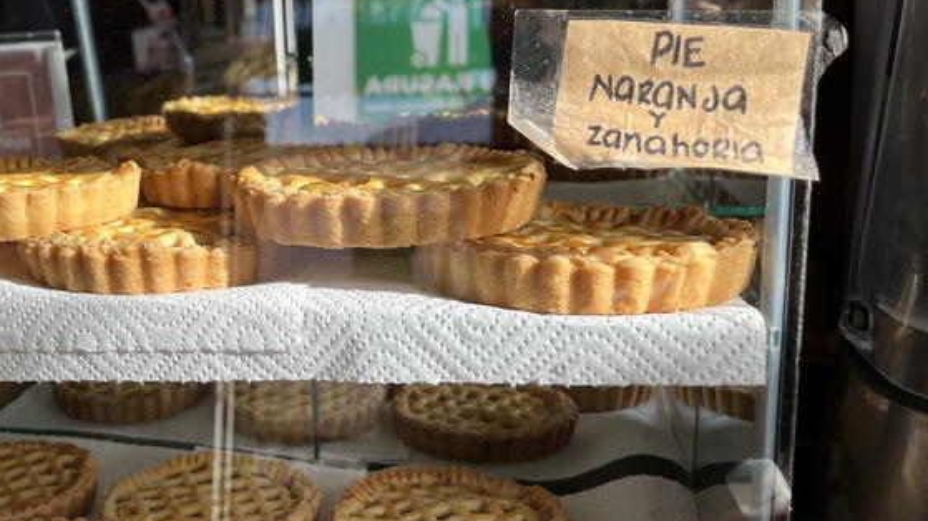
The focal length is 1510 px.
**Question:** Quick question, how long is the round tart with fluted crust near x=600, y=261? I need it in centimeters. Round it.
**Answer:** 12 centimeters.

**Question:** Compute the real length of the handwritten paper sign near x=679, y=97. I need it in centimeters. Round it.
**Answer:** 8 centimeters.

